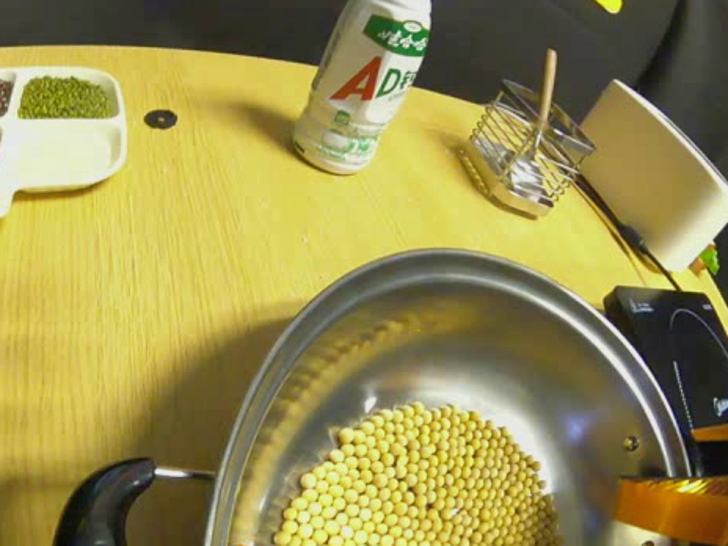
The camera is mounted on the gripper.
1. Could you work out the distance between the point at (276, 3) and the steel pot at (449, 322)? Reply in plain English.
The point at (276, 3) and the steel pot at (449, 322) are 49.0 cm apart.
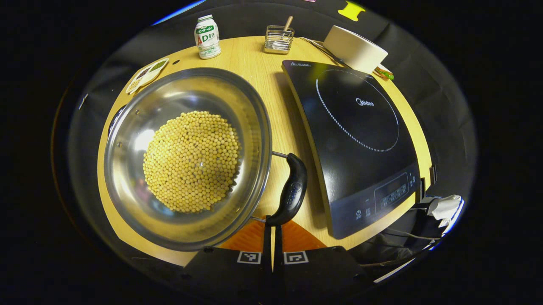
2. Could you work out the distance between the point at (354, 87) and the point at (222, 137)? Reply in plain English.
The point at (354, 87) and the point at (222, 137) are 26.9 cm apart.
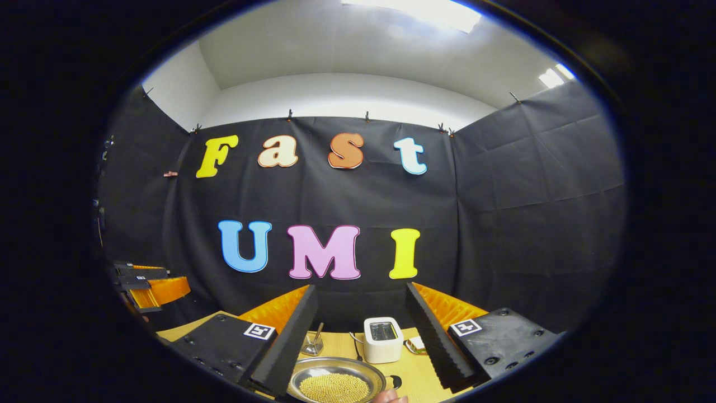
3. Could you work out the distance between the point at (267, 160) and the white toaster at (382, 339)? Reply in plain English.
The point at (267, 160) and the white toaster at (382, 339) are 112.8 cm apart.
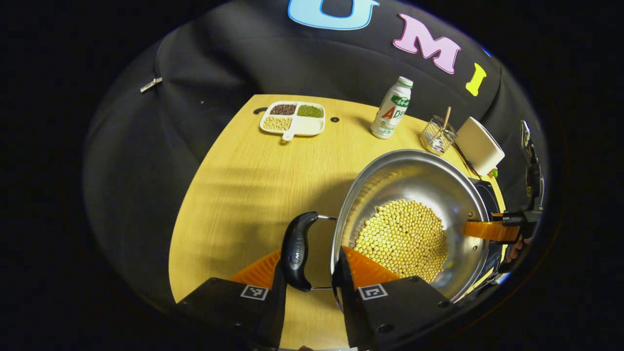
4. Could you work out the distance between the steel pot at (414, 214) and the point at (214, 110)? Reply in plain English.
The steel pot at (414, 214) and the point at (214, 110) are 77.1 cm apart.
